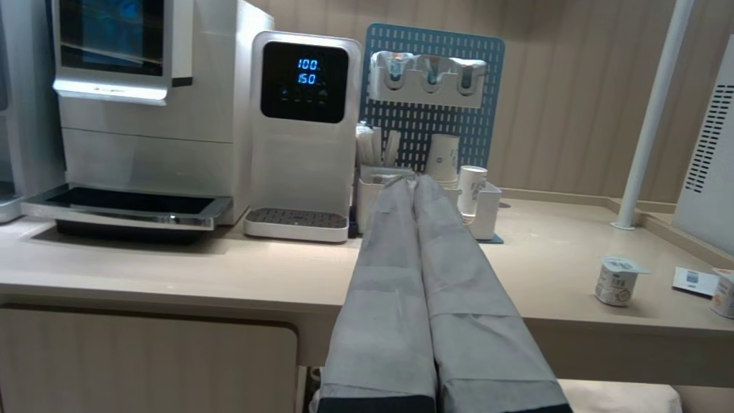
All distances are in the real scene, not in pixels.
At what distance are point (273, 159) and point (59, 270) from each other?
39.0 centimetres

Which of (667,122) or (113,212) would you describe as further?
(667,122)

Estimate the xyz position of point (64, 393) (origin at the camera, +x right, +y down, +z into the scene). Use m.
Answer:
(-0.423, 0.261, 0.651)

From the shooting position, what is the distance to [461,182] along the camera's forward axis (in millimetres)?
918

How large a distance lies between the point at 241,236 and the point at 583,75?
3.224 feet

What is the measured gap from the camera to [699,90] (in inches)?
49.88

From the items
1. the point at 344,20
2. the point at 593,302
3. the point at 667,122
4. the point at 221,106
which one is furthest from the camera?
the point at 667,122

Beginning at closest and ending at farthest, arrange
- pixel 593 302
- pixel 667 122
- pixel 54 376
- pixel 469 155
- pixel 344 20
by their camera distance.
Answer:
pixel 54 376, pixel 593 302, pixel 469 155, pixel 344 20, pixel 667 122

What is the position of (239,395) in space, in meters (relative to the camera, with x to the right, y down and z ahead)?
(-0.180, 0.268, 0.659)

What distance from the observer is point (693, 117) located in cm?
128.9

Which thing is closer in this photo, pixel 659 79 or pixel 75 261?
pixel 75 261

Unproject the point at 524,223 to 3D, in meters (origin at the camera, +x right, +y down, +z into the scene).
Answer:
(0.371, 0.040, 1.097)

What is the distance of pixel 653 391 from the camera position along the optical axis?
0.944 m

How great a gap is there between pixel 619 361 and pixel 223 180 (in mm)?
703

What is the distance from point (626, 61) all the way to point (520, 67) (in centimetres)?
28.4

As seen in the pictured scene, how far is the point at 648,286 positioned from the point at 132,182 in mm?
918

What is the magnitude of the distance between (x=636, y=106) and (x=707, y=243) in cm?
44.5

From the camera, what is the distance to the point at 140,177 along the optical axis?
0.831 metres

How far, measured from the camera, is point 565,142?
1296mm

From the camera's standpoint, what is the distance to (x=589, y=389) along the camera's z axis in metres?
0.948

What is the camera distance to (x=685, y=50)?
1.234m

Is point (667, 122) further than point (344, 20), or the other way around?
point (667, 122)

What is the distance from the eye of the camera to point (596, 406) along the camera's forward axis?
3.011 ft
